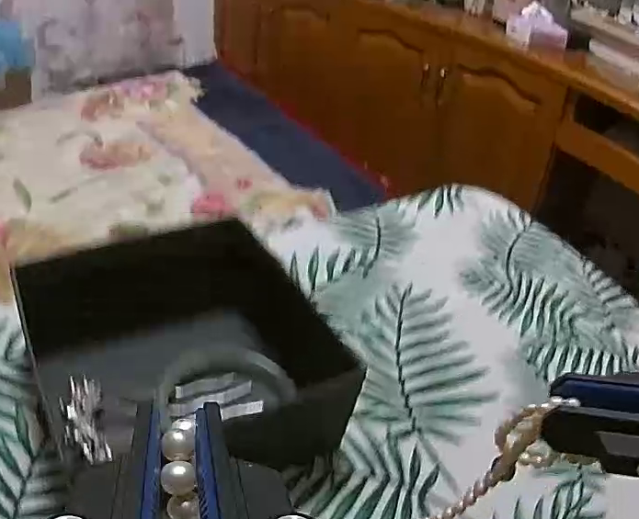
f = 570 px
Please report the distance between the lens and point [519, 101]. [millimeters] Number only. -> 1326
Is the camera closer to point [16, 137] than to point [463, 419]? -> no
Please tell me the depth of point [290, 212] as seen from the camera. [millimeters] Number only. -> 946
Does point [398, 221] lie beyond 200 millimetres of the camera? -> yes
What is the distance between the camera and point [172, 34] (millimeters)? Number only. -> 2063
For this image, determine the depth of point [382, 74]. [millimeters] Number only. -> 1647
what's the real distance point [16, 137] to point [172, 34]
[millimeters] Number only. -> 1163
